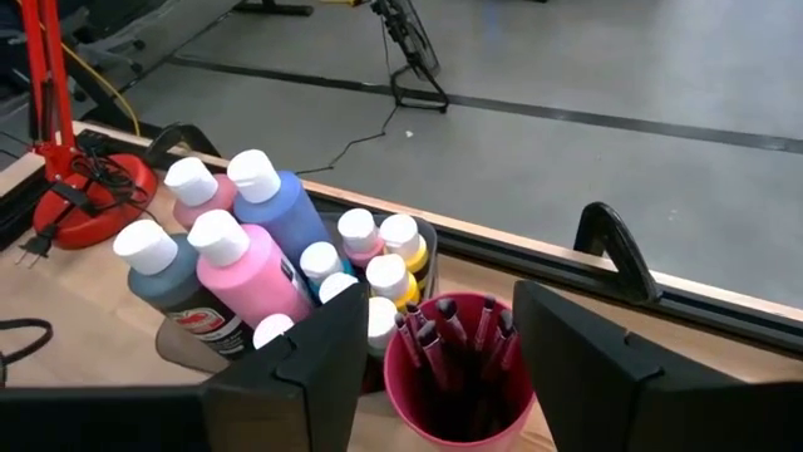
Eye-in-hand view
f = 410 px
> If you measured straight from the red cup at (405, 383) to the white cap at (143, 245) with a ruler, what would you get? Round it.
They're about 17 cm apart.
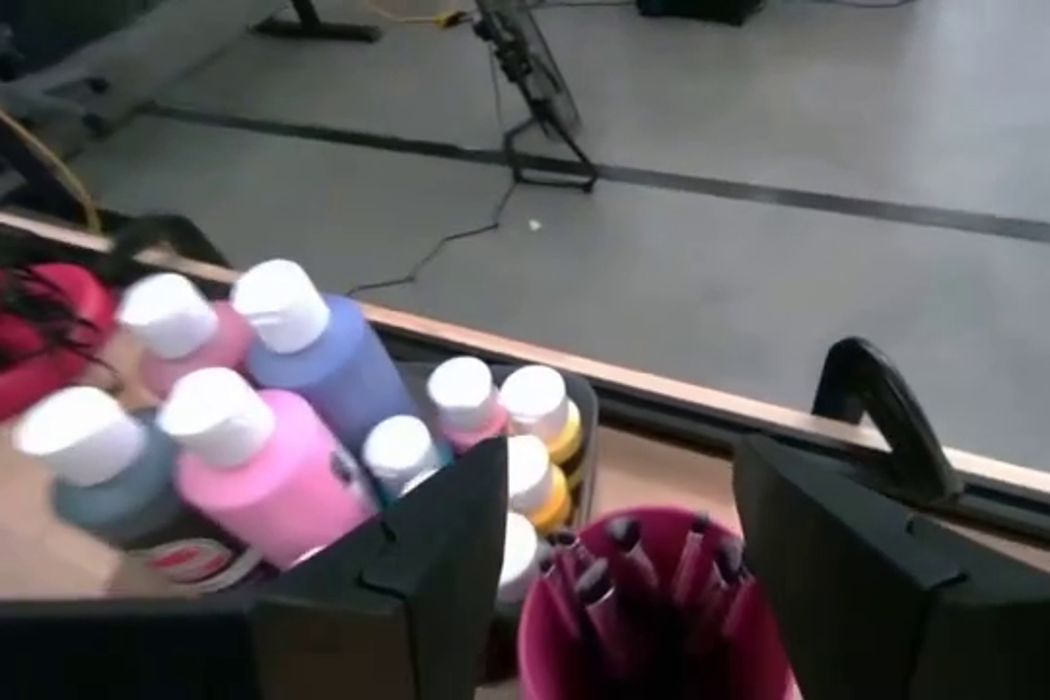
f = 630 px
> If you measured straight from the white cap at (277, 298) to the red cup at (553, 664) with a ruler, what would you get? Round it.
They're about 16 cm apart.
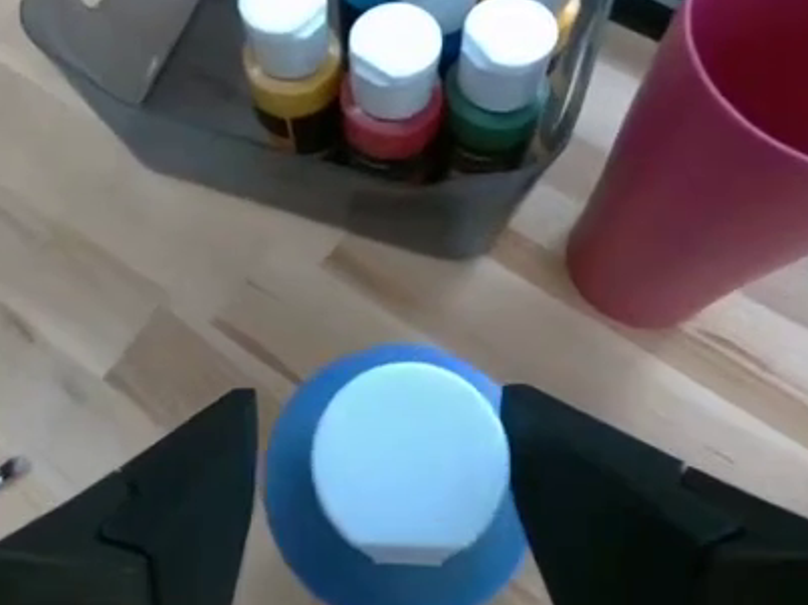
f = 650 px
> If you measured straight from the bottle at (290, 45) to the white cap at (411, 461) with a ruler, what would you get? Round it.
They're about 15 cm apart.
